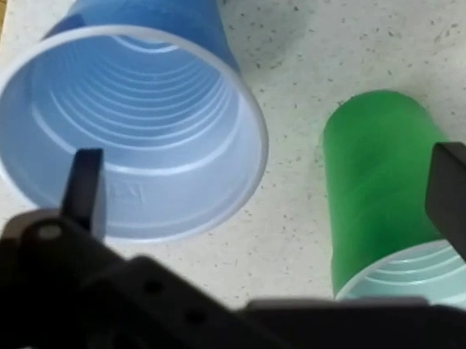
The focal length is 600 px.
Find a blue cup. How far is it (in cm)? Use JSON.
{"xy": [124, 86], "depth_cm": 27.0}
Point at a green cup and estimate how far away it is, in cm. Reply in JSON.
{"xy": [384, 239], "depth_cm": 23.2}
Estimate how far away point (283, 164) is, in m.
0.353
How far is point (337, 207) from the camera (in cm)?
27.9
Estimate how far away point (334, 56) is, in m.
0.310
